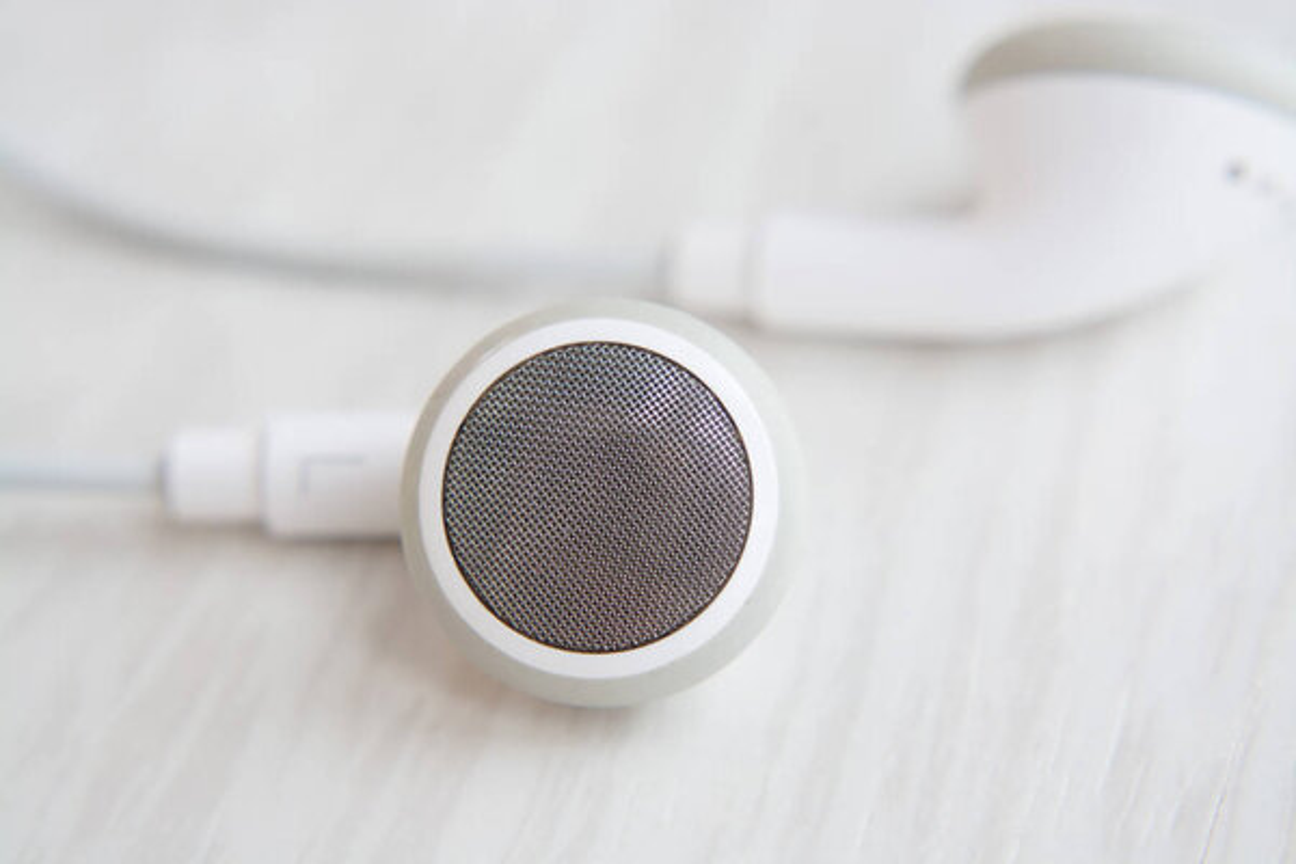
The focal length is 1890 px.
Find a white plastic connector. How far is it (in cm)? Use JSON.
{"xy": [294, 476], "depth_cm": 8.9}
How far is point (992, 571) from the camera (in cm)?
8.9
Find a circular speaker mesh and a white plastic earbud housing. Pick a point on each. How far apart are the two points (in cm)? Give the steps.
Circular speaker mesh: at (597, 497), depth: about 7.8 cm
White plastic earbud housing: at (726, 603), depth: about 7.9 cm
Difference across the image: about 0.7 cm
Depth difference = 7.9 - 7.8 = 0.1 cm
Distance = sqrt(difference across the image^2 + depth difference^2) = sqrt(0.7^2 + 0.1^2) = 0.7 cm
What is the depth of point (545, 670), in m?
0.079
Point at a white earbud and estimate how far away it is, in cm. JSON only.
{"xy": [551, 495], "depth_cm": 7.8}
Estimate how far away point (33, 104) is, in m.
0.119
